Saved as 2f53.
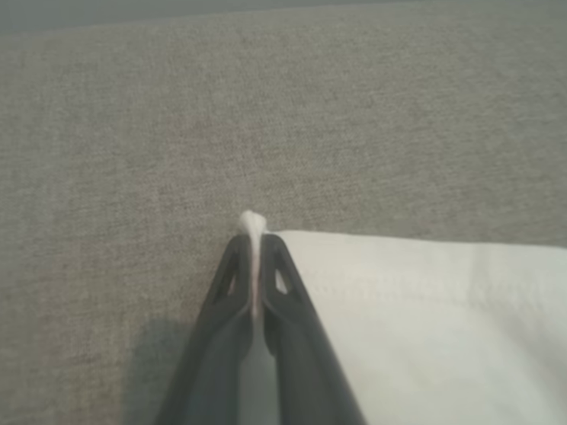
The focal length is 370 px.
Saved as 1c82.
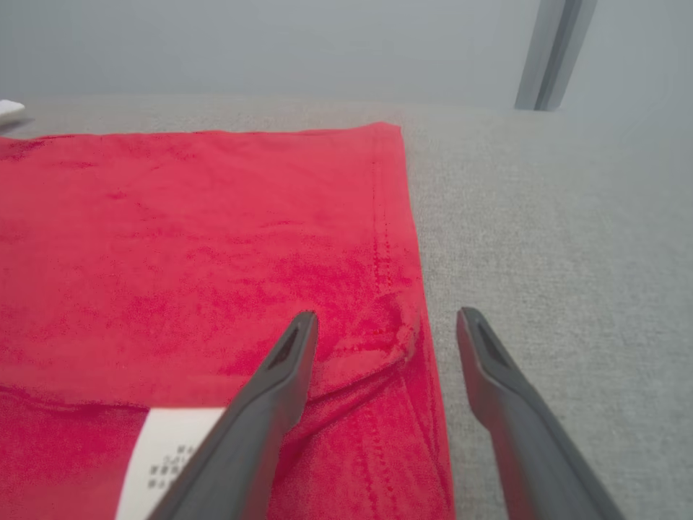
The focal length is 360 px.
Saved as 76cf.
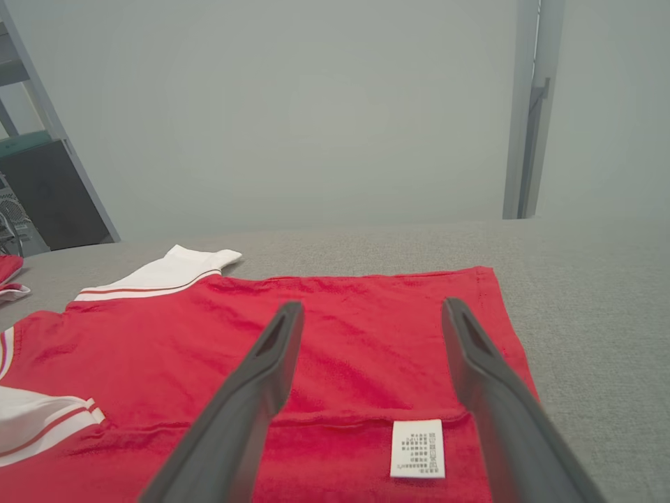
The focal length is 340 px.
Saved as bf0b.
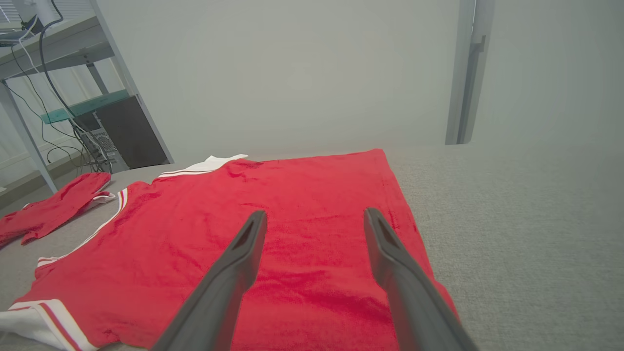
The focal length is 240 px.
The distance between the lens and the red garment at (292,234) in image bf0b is 24.9 cm.
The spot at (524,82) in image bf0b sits 54.7 cm from the camera.
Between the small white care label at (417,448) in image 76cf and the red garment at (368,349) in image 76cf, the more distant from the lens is the red garment.
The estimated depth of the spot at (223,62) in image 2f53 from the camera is 14.2 cm.
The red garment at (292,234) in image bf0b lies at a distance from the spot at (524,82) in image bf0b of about 67.7 cm.
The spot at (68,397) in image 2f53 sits 7.8 cm from the camera.
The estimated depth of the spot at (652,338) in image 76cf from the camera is 21.0 cm.
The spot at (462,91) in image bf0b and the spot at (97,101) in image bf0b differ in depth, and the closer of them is the spot at (462,91) in image bf0b.
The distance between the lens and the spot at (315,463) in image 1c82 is 9.7 cm.
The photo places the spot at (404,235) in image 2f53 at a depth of 11.2 cm.
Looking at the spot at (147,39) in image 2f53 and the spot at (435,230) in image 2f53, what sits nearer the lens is the spot at (435,230) in image 2f53.
